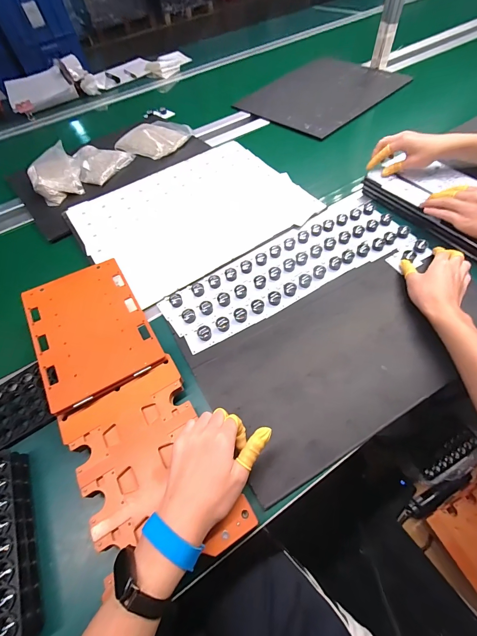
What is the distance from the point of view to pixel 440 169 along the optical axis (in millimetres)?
617

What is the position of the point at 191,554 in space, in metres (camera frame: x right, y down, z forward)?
(-0.045, 0.227, 0.278)

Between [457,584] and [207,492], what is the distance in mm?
823

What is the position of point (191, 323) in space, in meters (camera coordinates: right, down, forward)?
(-0.079, 0.009, 0.494)

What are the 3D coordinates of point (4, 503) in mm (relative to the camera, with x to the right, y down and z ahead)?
(-277, 220, 344)

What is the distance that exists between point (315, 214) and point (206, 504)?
0.562 m

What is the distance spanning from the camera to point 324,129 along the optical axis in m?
0.801

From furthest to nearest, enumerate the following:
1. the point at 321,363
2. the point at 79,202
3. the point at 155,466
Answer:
the point at 79,202 > the point at 321,363 > the point at 155,466

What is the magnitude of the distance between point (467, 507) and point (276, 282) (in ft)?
2.465

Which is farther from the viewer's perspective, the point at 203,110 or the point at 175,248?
the point at 203,110

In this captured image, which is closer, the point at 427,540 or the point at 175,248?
the point at 175,248

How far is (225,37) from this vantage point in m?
1.497

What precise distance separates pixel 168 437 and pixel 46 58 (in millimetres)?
2371

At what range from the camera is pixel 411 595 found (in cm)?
66.3

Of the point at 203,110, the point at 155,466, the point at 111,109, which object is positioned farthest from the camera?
the point at 203,110

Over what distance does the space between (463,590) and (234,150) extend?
1220 mm

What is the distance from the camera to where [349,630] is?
39.8cm

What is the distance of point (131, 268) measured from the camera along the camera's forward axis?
1.919 feet

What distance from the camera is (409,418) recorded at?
819 millimetres

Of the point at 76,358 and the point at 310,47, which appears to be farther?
the point at 310,47

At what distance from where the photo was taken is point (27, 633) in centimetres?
30.2

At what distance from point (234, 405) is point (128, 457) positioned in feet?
0.500

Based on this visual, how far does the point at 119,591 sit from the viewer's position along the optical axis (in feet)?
0.833
